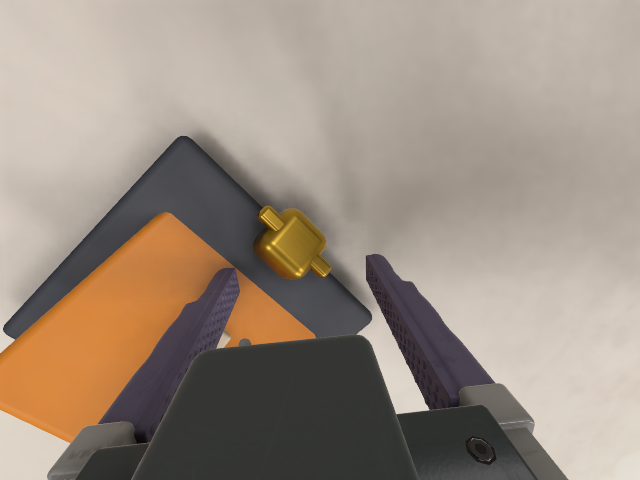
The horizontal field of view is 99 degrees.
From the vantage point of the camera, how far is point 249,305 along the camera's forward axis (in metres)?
0.172

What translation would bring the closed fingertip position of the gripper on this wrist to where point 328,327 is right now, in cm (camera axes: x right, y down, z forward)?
(1.7, 4.1, 2.4)

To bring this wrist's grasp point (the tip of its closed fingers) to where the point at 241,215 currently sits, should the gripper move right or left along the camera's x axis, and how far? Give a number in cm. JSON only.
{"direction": "left", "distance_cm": 3.5}

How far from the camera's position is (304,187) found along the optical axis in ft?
0.586

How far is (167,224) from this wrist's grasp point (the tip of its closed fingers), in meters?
0.082

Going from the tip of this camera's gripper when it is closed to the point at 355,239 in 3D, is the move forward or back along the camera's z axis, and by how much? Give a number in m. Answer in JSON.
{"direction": "forward", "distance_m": 0.027}

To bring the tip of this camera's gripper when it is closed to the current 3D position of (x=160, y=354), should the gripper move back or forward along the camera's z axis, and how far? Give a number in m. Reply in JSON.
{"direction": "back", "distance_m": 0.073}

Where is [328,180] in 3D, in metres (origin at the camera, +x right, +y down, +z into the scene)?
(0.006, -0.039, 0.179)

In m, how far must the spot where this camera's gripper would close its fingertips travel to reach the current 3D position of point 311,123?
0.092

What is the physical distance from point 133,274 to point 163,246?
20 mm

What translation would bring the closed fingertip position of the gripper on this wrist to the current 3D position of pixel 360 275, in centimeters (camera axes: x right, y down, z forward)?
(4.1, 0.6, 3.6)

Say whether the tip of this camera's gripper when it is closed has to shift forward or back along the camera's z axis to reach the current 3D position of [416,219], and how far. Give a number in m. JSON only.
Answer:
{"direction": "forward", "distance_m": 0.027}

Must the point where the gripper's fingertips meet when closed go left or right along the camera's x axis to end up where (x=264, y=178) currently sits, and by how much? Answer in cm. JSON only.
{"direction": "left", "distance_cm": 2.5}

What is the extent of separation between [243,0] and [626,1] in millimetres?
228

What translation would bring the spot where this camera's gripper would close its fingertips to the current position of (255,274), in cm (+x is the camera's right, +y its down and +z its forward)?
(-3.0, 0.1, 0.5)

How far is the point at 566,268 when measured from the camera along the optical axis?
0.730 ft

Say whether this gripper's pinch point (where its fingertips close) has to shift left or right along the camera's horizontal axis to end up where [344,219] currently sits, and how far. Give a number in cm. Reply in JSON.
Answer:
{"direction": "right", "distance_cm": 2.8}

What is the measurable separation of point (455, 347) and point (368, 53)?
160 millimetres

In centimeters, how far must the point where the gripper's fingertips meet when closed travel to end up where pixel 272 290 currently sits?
2.6

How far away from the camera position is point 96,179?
0.536 ft
